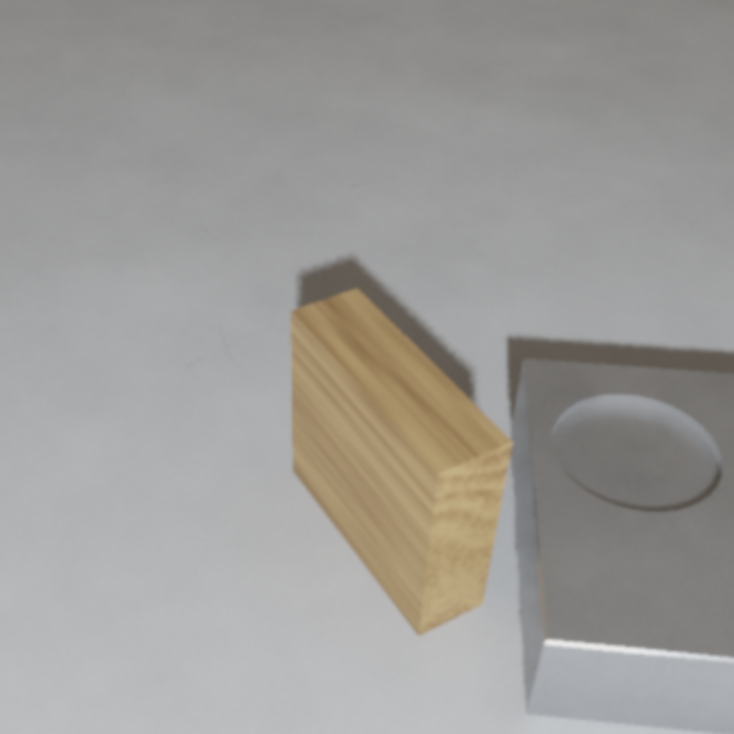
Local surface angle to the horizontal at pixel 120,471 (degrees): 0
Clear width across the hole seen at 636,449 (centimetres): 4.6
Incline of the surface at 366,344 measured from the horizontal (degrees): 0
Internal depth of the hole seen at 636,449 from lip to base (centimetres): 0.3
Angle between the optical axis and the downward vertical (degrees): 50
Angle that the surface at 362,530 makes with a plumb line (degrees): 0
